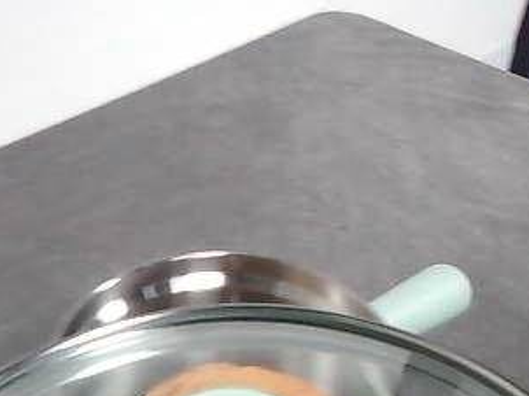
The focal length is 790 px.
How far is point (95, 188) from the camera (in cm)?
68.1
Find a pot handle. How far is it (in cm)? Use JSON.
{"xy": [431, 297], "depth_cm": 42.5}
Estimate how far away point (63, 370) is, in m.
0.18
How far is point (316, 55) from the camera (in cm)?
90.3
